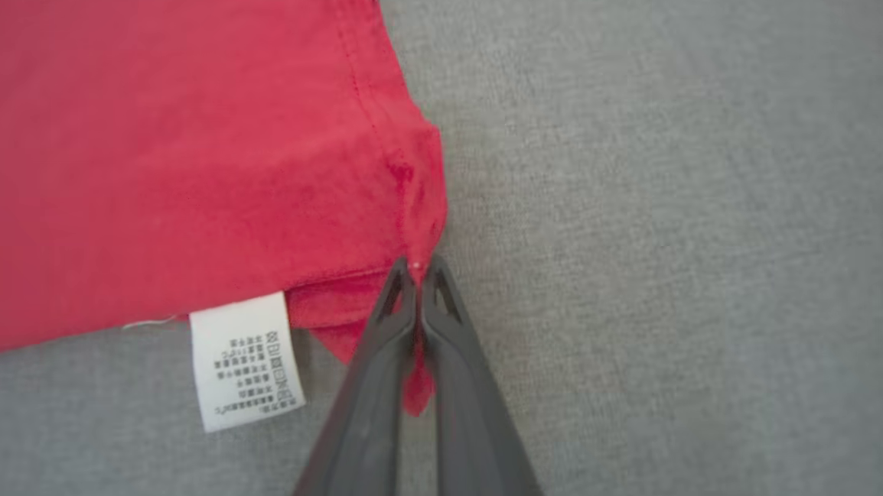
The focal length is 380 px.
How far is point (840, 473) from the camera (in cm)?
9.4
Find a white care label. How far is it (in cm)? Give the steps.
Location: (244, 359)
Endpoints: (231, 306), (256, 420)
Apparent span = sqrt((256 - 231)^2 + (420 - 306)^2) = 117 px
Real span: about 3.1 cm
Depth = focal length * real span / apparent span = 380 * 3.1 / 117 = 10.1 cm
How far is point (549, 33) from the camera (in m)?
0.138
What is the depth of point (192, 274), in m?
0.109
